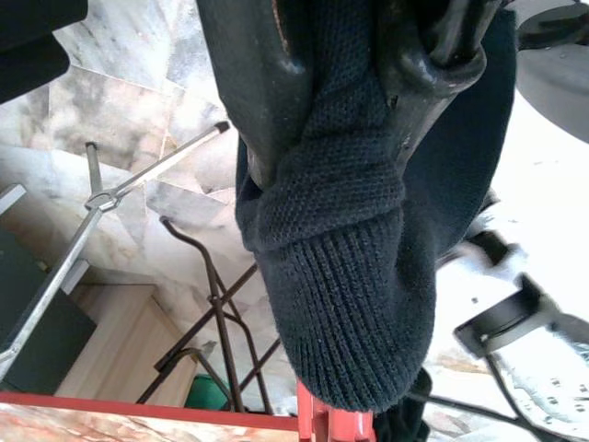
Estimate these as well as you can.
Prompt: What distance separates the spot at pixel column 53, row 206 from the spot at pixel column 168, row 197? (Unit: inches) Use a full sentence.
Response: In the real scene, the spot at pixel column 53, row 206 and the spot at pixel column 168, row 197 are separated by 17.6 in, point to point.

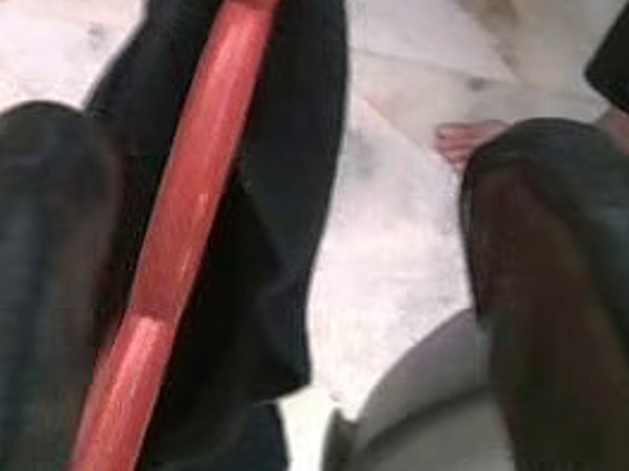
Prompt: What distance separates the spot at pixel column 376, row 166 from the spot at pixel column 438, row 300? (Unit: inches) Use a full sentence.
Response: In the real scene, the spot at pixel column 376, row 166 and the spot at pixel column 438, row 300 are separated by 6.7 in, point to point.

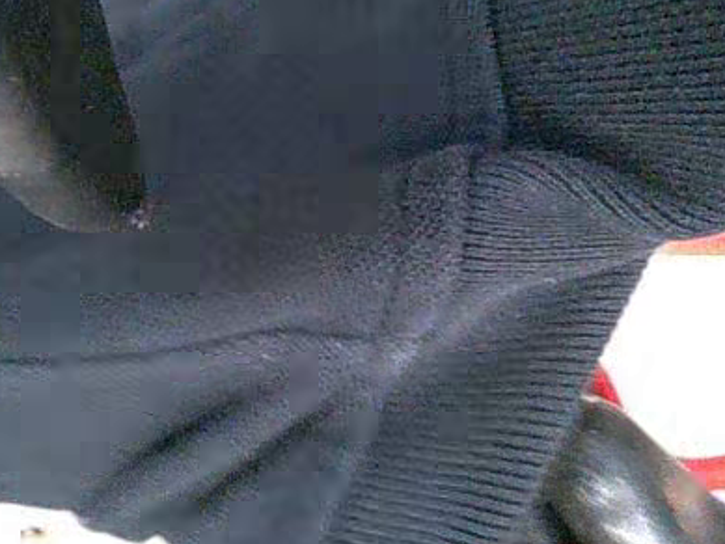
Prompt: What distance separates the spot at pixel column 6, row 280 from the spot at pixel column 429, row 528? (Unit: inches) Use a full sentence.
Response: In the real scene, the spot at pixel column 6, row 280 and the spot at pixel column 429, row 528 are separated by 2.9 in, point to point.

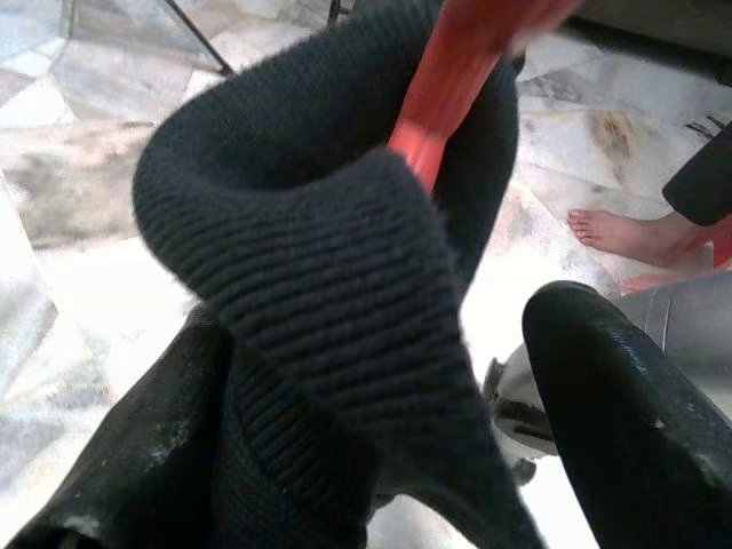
Prompt: What distance separates the spot at pixel column 676, row 190 from the spot at pixel column 549, row 356? (Unit: inches) Use a full sentence.
Response: In the real scene, the spot at pixel column 676, row 190 and the spot at pixel column 549, row 356 are separated by 35.3 in, point to point.

